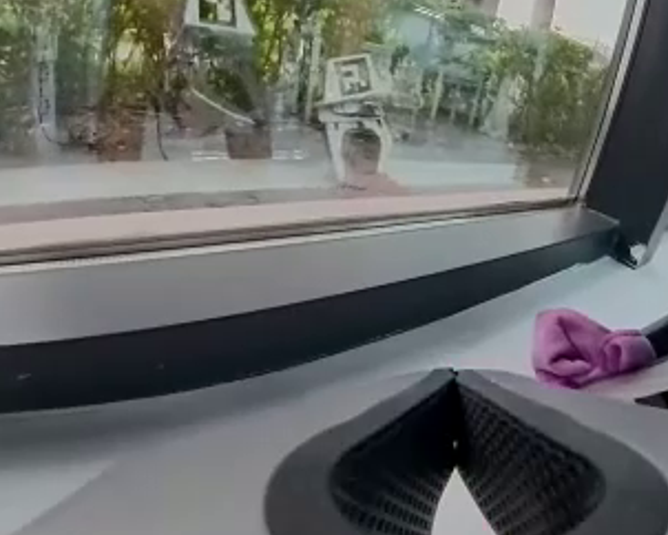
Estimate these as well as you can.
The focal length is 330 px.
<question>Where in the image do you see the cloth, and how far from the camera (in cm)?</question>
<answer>(582, 348), 18 cm</answer>
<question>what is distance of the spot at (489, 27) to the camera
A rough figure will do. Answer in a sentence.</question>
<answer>Its depth is about 23 cm.</answer>
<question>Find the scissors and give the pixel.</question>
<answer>The camera can't see the scissors from here.</answer>
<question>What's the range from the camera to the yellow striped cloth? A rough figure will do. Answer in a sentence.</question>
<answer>I can't tell, because I don't see any yellow striped cloth.</answer>
